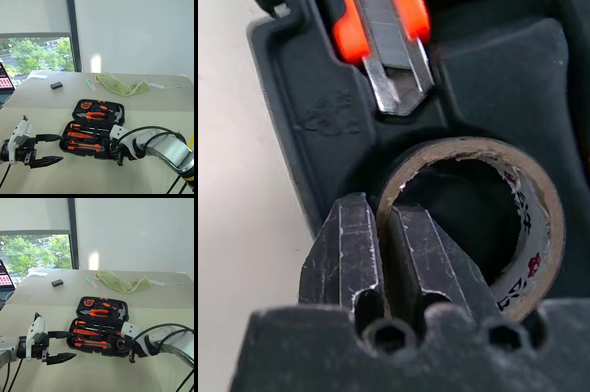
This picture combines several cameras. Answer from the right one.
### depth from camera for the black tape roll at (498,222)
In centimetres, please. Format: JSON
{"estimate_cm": 11.4}

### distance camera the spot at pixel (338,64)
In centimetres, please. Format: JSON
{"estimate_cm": 11.1}

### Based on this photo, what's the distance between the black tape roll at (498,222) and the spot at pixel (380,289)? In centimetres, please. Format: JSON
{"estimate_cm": 6.0}

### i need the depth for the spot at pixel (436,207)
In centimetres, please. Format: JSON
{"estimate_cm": 11.3}

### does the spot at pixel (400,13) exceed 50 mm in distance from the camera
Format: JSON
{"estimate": true}

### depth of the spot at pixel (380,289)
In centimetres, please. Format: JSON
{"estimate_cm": 6.4}

